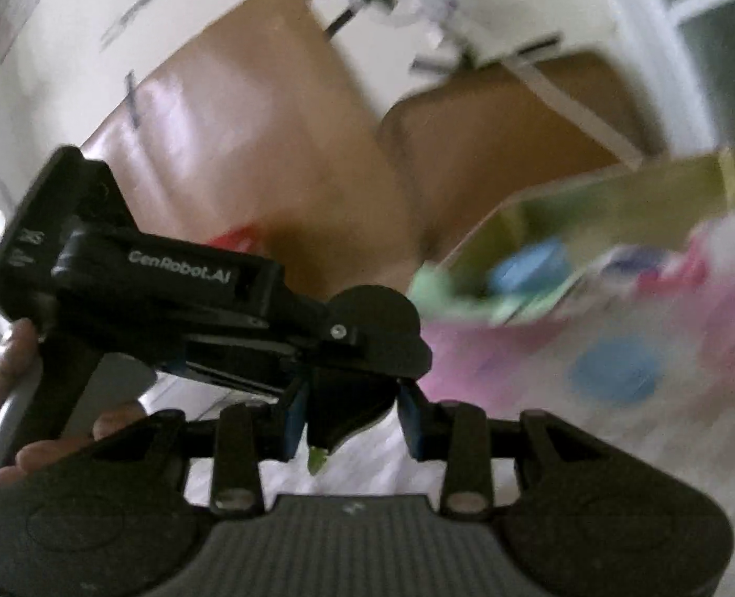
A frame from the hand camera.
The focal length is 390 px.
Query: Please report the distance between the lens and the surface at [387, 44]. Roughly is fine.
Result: 47cm
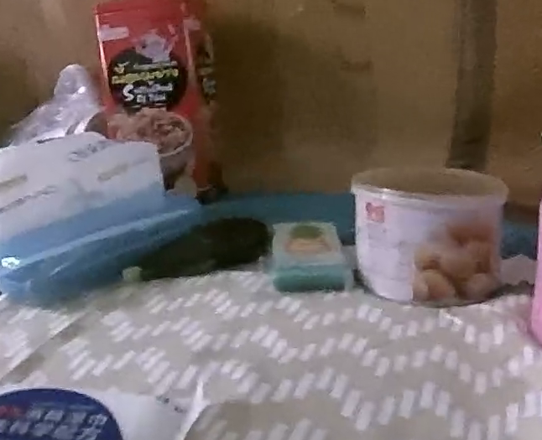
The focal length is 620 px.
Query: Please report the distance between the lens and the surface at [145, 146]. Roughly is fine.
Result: 44cm
